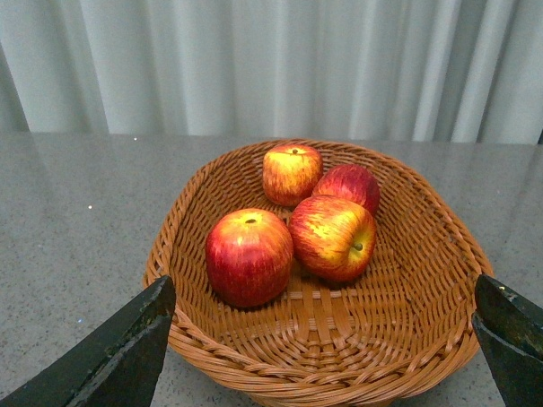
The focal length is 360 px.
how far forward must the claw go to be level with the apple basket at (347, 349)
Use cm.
8.7 centimeters

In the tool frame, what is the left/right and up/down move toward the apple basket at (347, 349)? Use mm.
Right by 33 millimeters / down by 140 millimeters

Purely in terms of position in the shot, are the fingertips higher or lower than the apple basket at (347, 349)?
Higher

